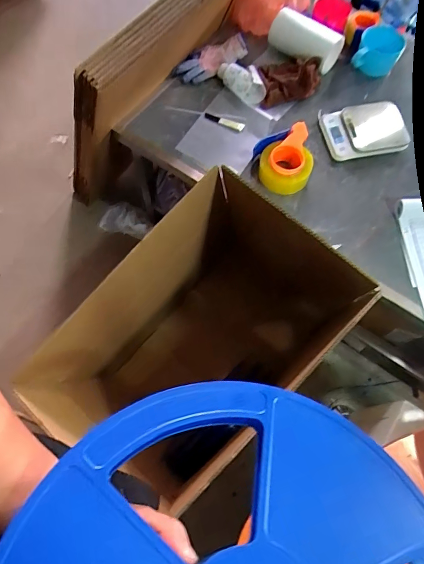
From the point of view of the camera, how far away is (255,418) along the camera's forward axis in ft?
1.06

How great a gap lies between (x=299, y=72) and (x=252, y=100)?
0.14 meters

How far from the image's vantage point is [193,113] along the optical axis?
101.4 centimetres

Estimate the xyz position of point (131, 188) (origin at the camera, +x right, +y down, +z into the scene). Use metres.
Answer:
(-0.277, -0.320, 1.356)

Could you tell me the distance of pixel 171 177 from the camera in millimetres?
1081

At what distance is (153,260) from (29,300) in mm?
716

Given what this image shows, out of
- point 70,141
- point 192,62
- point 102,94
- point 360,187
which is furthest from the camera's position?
point 70,141

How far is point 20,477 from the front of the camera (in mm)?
298

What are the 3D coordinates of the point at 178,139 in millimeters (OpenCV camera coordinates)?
(-84, -358, 991)

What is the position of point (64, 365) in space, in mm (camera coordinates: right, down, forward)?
(-304, 173, 819)

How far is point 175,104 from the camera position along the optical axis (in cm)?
102.5

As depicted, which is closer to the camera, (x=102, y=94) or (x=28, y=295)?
(x=102, y=94)

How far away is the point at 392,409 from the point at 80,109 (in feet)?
3.20

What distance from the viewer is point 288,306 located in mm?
1177

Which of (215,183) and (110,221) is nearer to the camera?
(215,183)

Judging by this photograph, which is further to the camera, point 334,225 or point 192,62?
point 192,62

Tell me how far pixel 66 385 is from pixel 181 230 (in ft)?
1.40

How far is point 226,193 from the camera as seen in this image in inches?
31.50

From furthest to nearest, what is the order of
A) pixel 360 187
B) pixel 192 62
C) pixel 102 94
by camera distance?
pixel 192 62 → pixel 360 187 → pixel 102 94

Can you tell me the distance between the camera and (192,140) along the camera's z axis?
3.266 feet

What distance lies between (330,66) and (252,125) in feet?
0.88

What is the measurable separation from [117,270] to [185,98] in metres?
0.55

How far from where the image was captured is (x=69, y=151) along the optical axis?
150.0 centimetres
